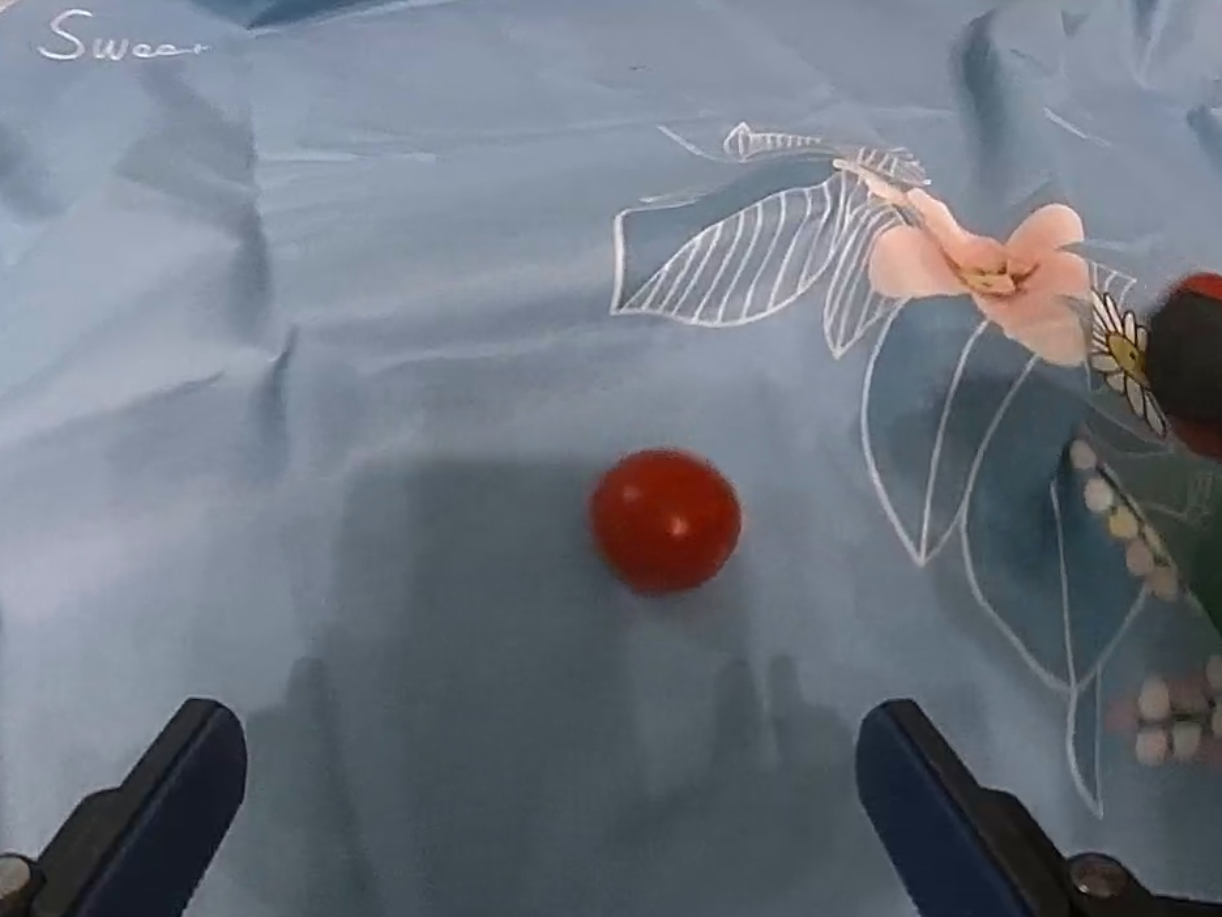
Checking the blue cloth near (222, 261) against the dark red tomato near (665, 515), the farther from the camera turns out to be the blue cloth.
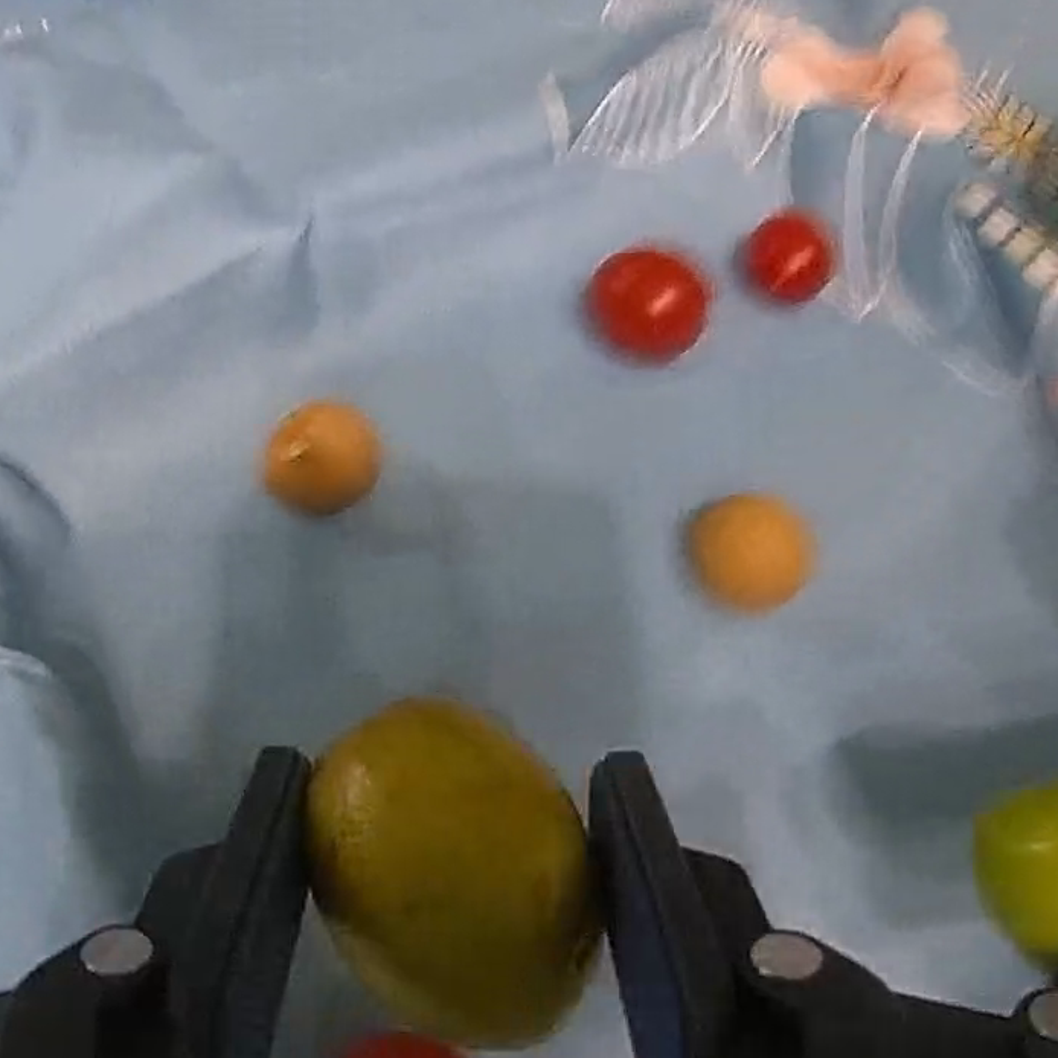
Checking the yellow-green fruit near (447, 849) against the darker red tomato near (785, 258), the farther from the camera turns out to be the darker red tomato.
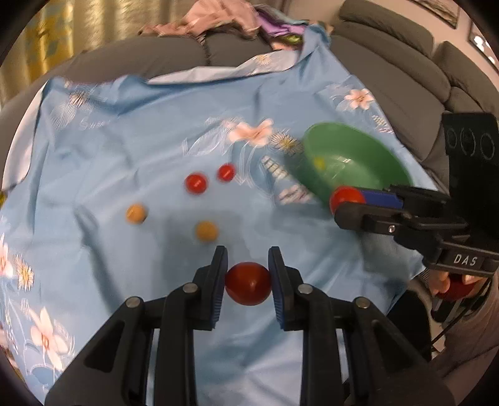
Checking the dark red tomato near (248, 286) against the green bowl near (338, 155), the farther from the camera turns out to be the green bowl.
